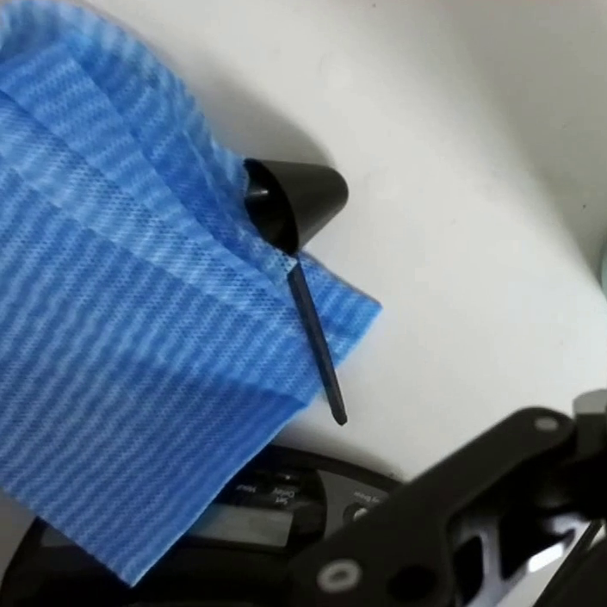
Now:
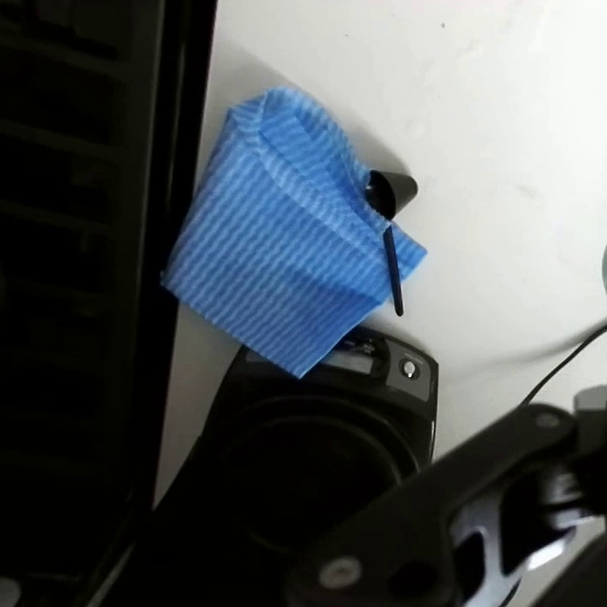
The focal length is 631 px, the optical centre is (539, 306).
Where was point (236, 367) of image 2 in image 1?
[28, 554]
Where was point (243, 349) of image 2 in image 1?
[37, 522]
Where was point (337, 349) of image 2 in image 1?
[223, 502]
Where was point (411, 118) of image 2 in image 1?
[324, 54]
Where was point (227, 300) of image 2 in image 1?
[10, 428]
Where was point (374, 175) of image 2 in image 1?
[252, 169]
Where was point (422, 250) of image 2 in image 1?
[371, 304]
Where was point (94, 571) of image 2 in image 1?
out of view
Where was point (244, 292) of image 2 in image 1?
[42, 409]
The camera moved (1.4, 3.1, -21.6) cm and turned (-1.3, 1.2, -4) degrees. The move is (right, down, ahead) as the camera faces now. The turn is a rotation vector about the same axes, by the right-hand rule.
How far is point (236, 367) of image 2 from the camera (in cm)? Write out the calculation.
Same point in image 1: (28, 554)
Lens distortion: small
Corrected for the turn = (28, 554) rotated by (1.3, -1.2, 4) degrees = (-6, 505)
Disparity in x = -6 - 236 = -242 px
Pixels from centre = -6 - 539 = -545 px
Depth = (focal length * move right - pixels from centre * move ahead) / disparity = (631 * 1.4 - (-545) * (-21.6)) / (-242) = (883.4 - 11772) / (-242) = -10888.6 / (-242) = 45.0 cm
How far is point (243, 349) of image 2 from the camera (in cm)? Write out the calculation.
Same point in image 1: (37, 522)
Lens distortion: small
Corrected for the turn = (37, 522) rotated by (1.3, -1.2, 4) degrees = (5, 473)
Disparity in x = 5 - 243 = -238 px
Pixels from centre = 5 - 539 = -534 px
Depth = (focal length * move right - pixels from centre * move ahead) / disparity = (631 * 1.4 - (-534) * (-21.6)) / (-238) = (883.4 - 11534.4) / (-238) = -10651 / (-238) = 44.8 cm
